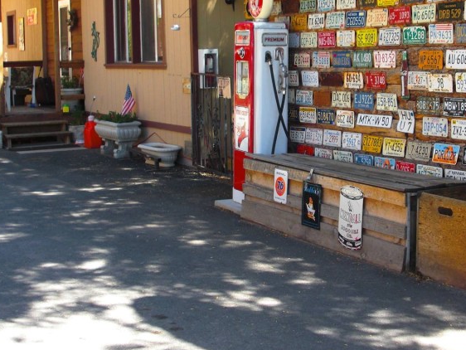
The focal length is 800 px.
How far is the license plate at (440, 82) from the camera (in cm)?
716.8
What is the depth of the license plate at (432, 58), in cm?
728.1
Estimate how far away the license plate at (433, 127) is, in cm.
728.1
